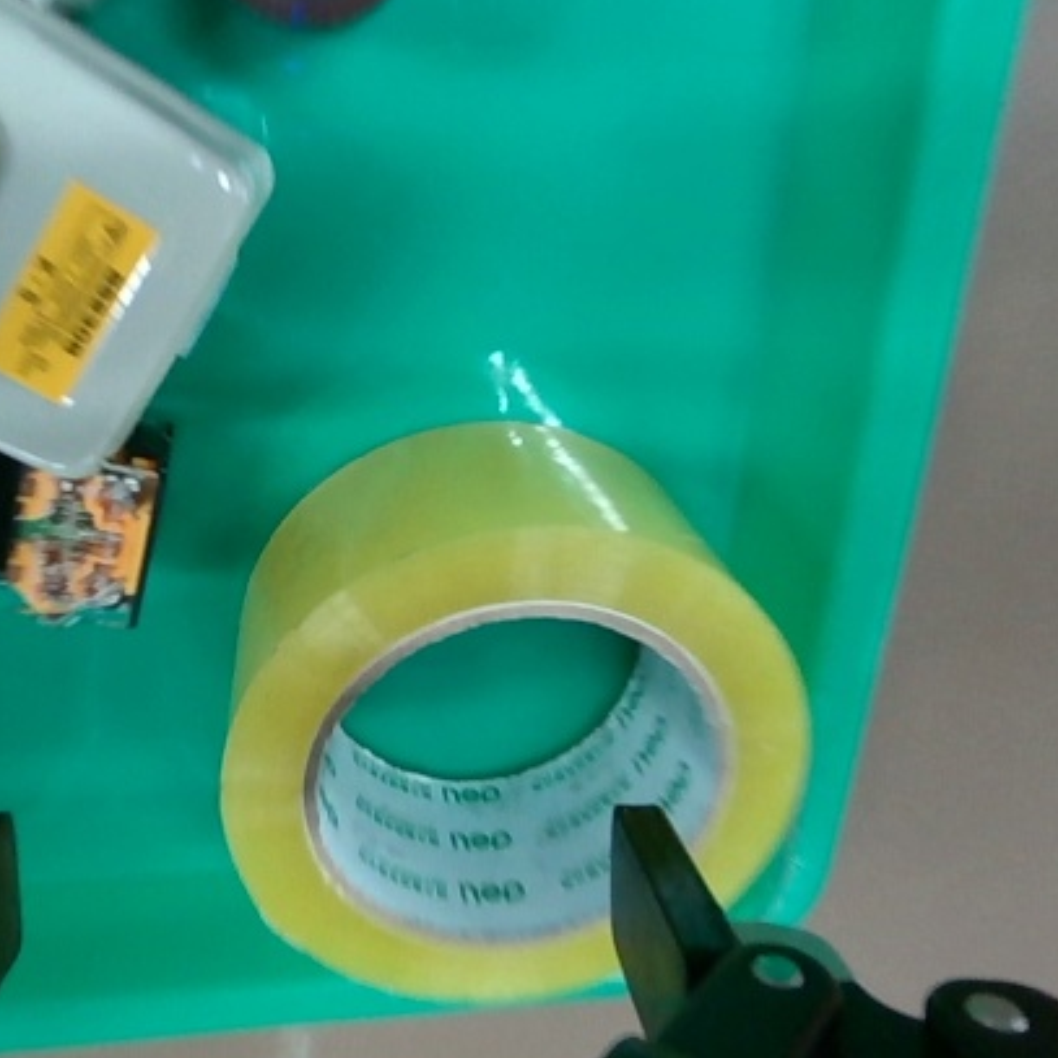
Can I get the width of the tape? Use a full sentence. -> A gripper closing on the tape needs an opening of about 106 mm.
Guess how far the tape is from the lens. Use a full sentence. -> The camera sees the tape at a depth of 236 mm.
